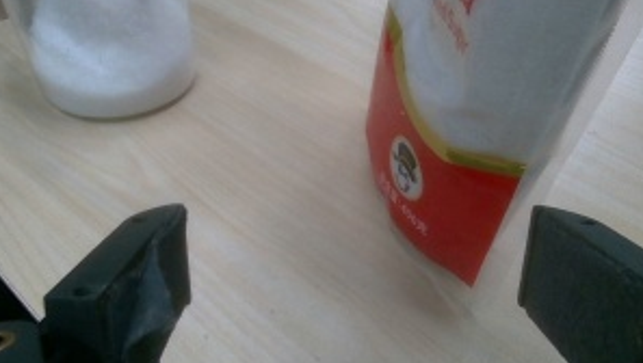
What is the distance between the camera and pixel column 613, row 193, in centimetres? Tell me briefly. -> Roughly 21.4 cm from the viewpoint.
What distance separates pixel column 561, row 115 from the camera, in centimetres? Tell me briefly. -> About 11.3 cm from the camera.
am i right that pixel column 325, row 197 is further from camera than pixel column 447, row 31
(Y/N) -> Y
Find the depth of pixel column 191, row 262. Report lengths in centimetres. Tell me briefly. -> I'd estimate 17.4 cm.
what is distance of pixel column 336, row 74 to the camera
Report lengths in centimetres. Tell me briefly. -> 27.1 cm, roughly.
